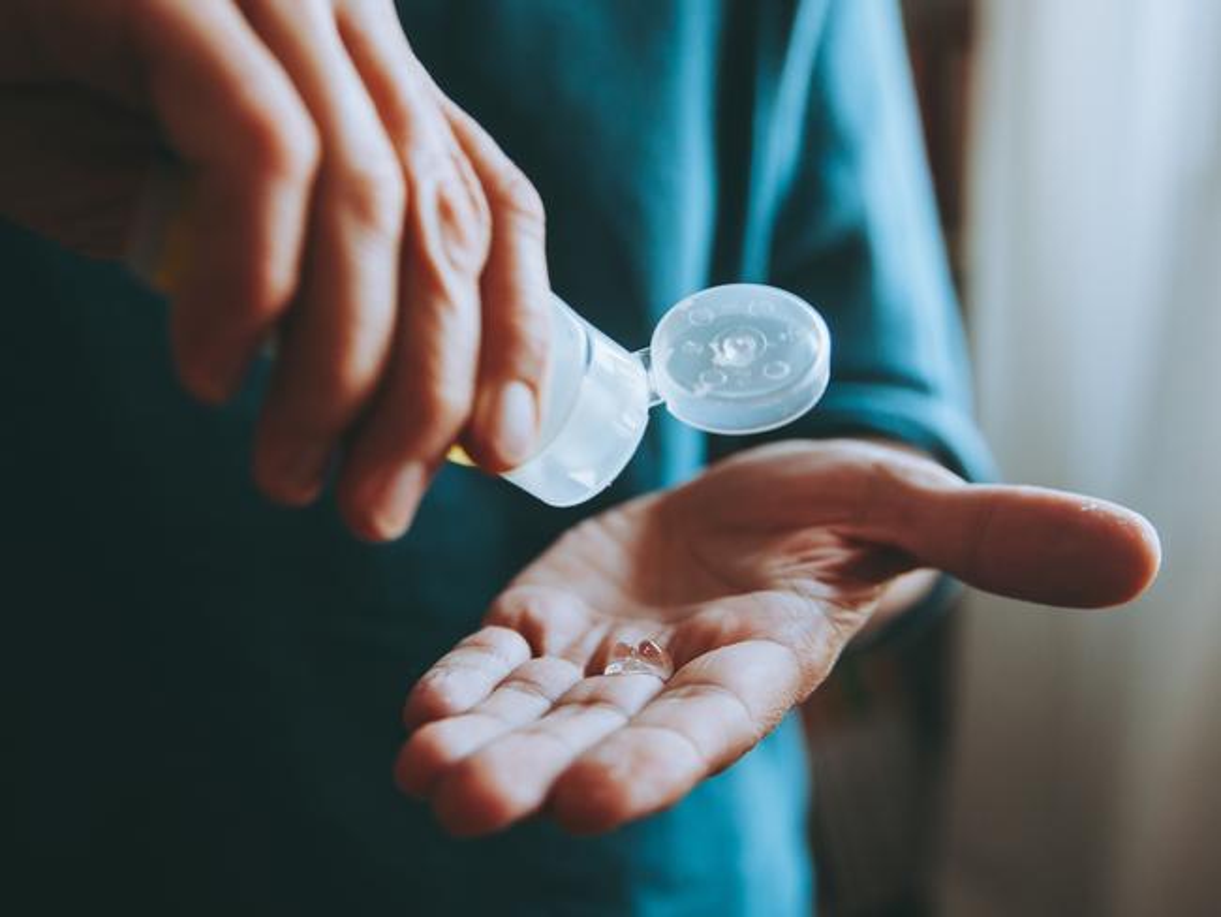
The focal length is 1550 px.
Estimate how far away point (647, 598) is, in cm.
30.8
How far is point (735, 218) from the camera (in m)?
0.356
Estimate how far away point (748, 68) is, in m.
0.344
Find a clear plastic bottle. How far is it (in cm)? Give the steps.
Pixel: (596, 374)
Edges: (128, 262), (810, 403)
Apparent size = sqrt((810 - 128)**2 + (403 - 262)**2) = 696 px
Real size ~ 12.5 cm
Depth = focal length * real size / apparent size = 1550 * 12.5 / 696 = 27.8 cm
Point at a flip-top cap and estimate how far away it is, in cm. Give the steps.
Pixel: (741, 359)
Edges: (652, 365), (829, 352)
Apparent size = sqrt((829 - 652)**2 + (365 - 352)**2) = 177 px
Real size ~ 3.2 cm
Depth = focal length * real size / apparent size = 1550 * 3.2 / 177 = 28.0 cm
